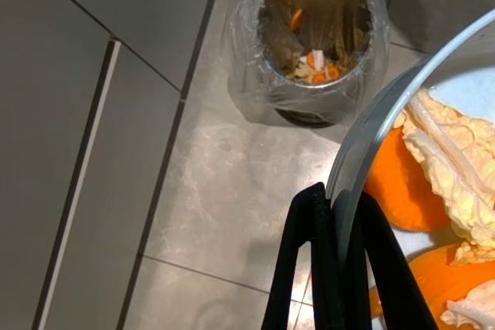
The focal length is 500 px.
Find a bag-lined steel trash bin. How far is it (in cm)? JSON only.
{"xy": [309, 37], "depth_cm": 99.3}
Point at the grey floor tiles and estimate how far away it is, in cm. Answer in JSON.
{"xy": [229, 198], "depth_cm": 109.7}
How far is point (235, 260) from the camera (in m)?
1.102
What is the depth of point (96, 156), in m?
0.706
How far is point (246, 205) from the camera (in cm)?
109.5
